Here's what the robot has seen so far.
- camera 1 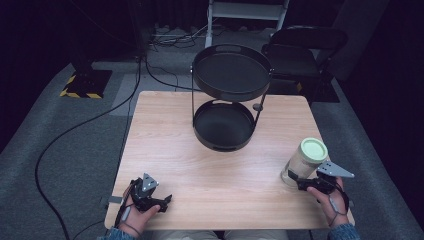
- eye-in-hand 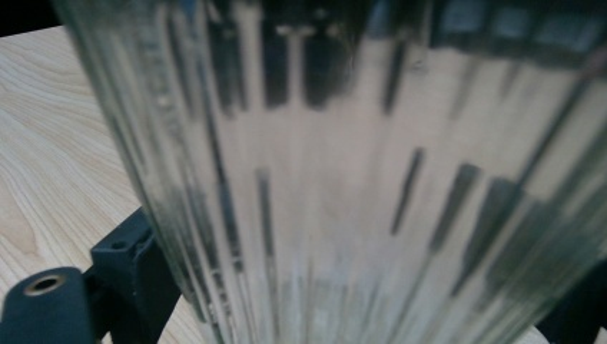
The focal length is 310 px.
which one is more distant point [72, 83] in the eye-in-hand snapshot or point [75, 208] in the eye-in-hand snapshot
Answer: Point [72, 83] in the eye-in-hand snapshot
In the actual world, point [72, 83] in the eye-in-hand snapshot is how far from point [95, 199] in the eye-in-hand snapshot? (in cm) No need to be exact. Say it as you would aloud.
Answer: Twenty-one centimetres
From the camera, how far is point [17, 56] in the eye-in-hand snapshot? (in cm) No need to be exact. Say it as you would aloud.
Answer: Forty centimetres
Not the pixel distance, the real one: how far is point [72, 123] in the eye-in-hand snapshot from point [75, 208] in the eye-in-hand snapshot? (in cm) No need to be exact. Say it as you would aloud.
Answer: Twelve centimetres
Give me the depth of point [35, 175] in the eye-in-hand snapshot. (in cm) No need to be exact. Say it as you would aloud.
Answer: Twenty-three centimetres
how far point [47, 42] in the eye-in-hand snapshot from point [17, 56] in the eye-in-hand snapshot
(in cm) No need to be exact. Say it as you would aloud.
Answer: Five centimetres
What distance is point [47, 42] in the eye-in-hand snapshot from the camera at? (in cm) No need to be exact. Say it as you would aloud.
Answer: Forty-four centimetres
